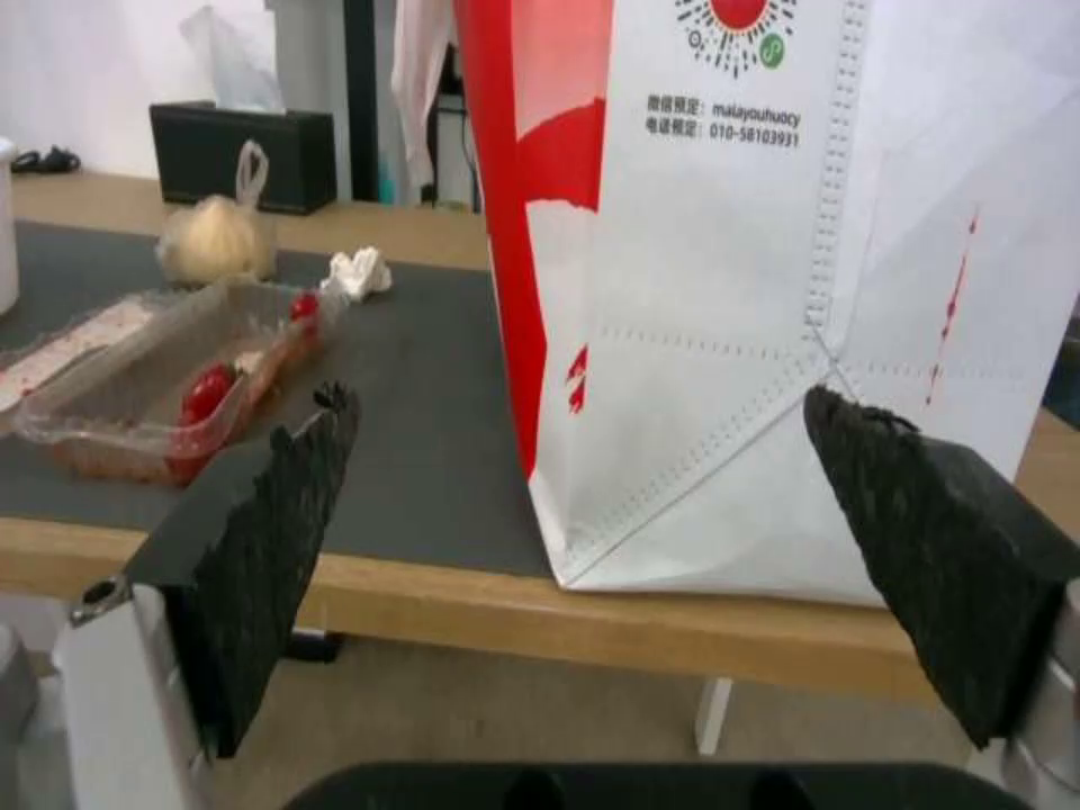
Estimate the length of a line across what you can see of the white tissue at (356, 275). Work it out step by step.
Physical size ≈ 6.1 cm
Edge pixels: (321, 283), (388, 268)
Size in pixels = √((388 − 321)² + (283 − 268)²) = 69 px
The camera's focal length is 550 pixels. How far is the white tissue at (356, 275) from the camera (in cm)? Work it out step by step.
Depth = focal length × physical size / size in pixels = 550 × 6.1 / 69 = 48.6 cm
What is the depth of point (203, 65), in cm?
81.2
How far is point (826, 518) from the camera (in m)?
0.231
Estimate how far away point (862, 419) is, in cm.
10.4
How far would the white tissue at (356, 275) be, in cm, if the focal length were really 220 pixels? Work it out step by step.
Depth = focal length × physical size / size in pixels = 220 × 6.1 / 69 = 19.4 cm
